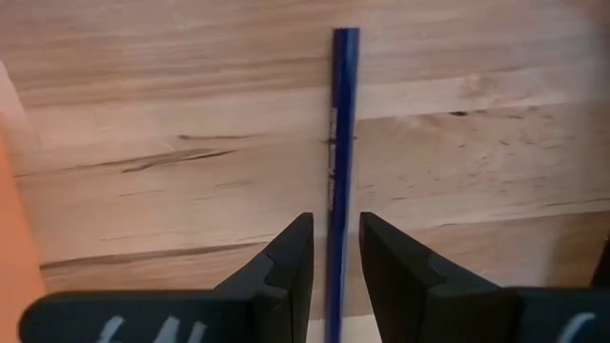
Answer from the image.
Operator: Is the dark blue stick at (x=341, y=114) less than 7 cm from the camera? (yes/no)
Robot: no
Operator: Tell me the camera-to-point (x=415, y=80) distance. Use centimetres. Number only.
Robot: 9.6
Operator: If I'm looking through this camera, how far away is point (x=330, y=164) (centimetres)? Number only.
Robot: 10.5
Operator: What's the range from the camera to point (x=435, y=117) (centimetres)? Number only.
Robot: 10.1
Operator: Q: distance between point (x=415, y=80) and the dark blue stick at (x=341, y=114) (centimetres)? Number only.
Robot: 2.5
